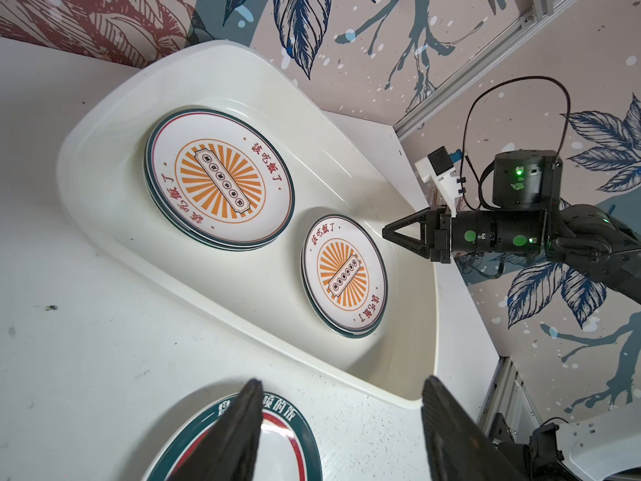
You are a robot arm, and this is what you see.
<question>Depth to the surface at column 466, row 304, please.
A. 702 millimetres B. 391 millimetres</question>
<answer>A</answer>
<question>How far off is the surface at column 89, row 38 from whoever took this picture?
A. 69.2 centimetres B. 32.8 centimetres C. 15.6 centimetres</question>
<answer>B</answer>
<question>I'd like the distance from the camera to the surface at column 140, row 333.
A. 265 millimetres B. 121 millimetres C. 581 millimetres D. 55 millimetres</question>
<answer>A</answer>
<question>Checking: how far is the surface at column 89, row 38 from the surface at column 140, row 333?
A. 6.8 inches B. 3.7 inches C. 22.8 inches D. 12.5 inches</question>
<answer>D</answer>
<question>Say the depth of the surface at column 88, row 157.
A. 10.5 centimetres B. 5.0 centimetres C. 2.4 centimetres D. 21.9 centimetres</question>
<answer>D</answer>
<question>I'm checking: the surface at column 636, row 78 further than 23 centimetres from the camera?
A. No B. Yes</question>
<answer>B</answer>
